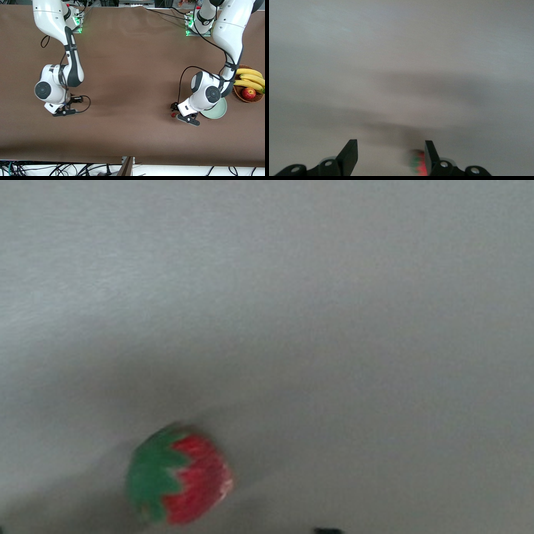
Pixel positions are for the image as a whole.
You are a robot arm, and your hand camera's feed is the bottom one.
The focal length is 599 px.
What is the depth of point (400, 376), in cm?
22.2
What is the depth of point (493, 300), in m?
0.227
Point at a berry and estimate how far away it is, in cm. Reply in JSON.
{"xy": [180, 475], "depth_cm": 18.9}
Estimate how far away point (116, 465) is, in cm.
20.9
